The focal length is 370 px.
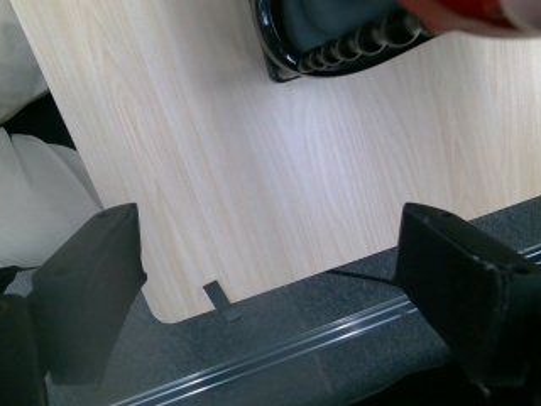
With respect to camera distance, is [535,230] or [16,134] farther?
[535,230]

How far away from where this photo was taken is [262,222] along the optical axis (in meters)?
0.456

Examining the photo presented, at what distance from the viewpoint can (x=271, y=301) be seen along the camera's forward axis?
120.3 cm

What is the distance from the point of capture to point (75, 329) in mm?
65

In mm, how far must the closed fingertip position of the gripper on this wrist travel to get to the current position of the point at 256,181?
331

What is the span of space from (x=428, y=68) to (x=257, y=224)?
268 mm

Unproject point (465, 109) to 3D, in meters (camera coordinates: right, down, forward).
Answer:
(0.231, -0.112, 0.459)

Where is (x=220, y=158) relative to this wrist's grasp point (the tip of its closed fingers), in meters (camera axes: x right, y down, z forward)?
(-0.057, -0.059, 0.315)

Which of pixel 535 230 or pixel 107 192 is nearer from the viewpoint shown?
pixel 107 192

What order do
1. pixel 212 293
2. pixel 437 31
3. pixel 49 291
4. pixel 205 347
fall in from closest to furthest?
pixel 49 291 < pixel 437 31 < pixel 212 293 < pixel 205 347

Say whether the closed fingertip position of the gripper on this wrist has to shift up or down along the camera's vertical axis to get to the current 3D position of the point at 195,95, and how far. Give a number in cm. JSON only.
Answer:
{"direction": "up", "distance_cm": 12.6}

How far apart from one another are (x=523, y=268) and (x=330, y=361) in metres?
1.342

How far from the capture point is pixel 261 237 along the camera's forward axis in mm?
461

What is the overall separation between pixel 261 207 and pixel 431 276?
366 millimetres

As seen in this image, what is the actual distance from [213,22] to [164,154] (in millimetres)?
153

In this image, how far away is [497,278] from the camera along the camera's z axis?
2.73 inches

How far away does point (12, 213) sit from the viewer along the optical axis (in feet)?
1.497

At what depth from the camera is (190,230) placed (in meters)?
0.444

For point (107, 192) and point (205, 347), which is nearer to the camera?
point (107, 192)

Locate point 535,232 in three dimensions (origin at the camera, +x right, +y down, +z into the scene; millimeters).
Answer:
(894, 101, 1330)

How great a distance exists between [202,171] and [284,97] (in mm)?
128

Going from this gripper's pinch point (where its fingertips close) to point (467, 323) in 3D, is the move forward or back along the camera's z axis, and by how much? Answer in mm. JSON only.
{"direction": "back", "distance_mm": 35}

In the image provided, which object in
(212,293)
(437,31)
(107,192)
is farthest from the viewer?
(212,293)

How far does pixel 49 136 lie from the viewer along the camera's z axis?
552 millimetres

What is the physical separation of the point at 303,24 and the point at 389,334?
3.965 feet

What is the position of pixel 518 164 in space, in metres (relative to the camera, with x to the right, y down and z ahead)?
(0.310, -0.048, 0.490)

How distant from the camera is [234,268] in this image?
1.529ft
